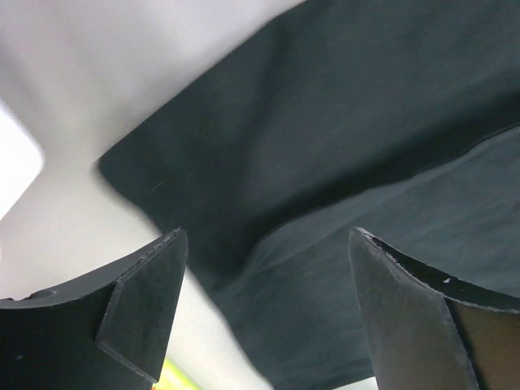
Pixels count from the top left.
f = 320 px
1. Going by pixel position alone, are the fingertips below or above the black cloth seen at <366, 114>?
below
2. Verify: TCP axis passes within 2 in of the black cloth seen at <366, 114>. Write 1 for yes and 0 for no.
0
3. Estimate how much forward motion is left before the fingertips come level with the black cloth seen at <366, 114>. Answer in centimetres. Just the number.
10
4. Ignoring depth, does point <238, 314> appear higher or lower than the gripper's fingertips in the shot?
lower
